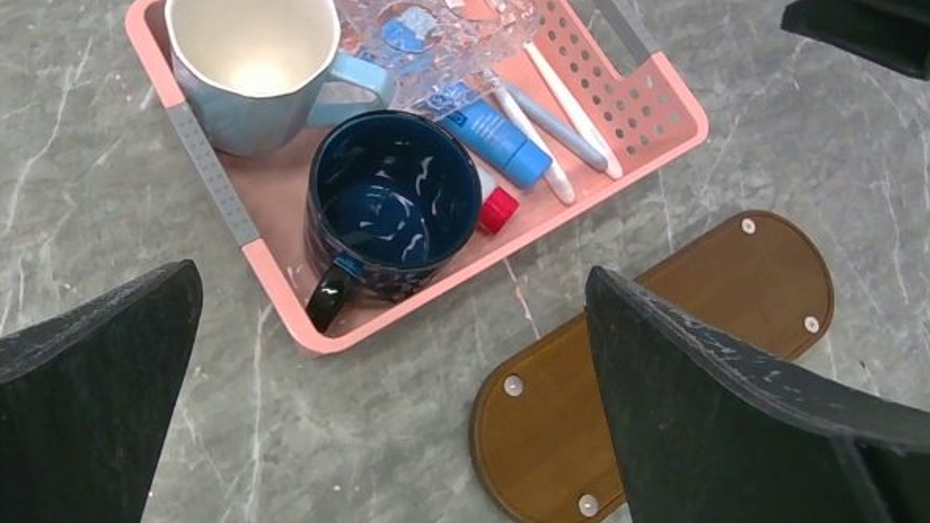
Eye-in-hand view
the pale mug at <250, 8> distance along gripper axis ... 20.7 cm
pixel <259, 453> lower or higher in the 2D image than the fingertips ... lower
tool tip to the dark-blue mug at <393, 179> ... 25.6 cm
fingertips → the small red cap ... 28.4 cm
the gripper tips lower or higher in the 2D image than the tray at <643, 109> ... lower
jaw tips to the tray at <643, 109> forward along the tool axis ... 25.8 cm
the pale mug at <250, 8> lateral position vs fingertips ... left by 8.0 cm
